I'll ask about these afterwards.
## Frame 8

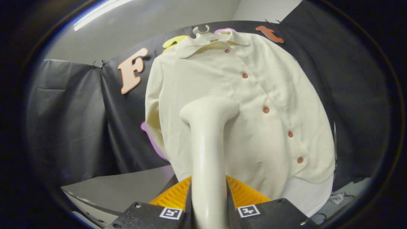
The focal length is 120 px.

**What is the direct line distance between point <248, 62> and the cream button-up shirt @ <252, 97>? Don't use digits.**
One hundred seventeen millimetres

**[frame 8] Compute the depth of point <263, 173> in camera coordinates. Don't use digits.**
One hundred ninety-five millimetres

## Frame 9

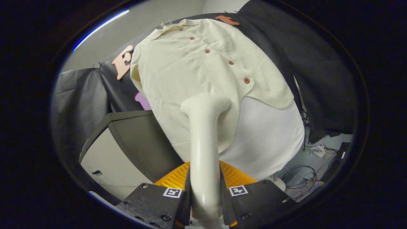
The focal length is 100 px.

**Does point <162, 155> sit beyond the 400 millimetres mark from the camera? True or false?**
False

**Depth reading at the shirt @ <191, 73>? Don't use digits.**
Two hundred forty-seven millimetres

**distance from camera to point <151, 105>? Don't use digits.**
Two hundred forty-seven millimetres

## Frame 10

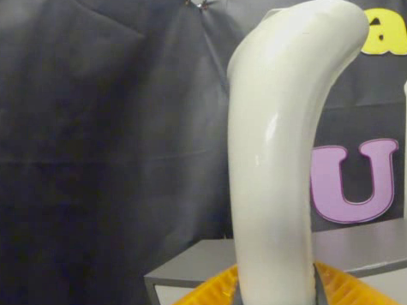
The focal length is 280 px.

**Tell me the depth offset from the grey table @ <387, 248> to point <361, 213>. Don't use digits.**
Four hundred eleven millimetres

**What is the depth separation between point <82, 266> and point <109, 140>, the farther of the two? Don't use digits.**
One hundred six millimetres

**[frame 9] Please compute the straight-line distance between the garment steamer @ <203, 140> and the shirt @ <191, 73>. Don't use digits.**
Two hundred eight millimetres

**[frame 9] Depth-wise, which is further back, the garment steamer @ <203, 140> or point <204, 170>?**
The garment steamer @ <203, 140>

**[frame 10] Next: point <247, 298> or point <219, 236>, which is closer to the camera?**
Point <247, 298>

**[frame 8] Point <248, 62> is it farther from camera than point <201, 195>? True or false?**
True

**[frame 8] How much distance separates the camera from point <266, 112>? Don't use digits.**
Two hundred twenty-eight millimetres

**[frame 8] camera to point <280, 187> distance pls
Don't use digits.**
One hundred seventy-six millimetres

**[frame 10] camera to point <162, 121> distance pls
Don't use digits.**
Seven hundred fifteen millimetres

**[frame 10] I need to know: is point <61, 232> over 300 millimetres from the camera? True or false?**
True

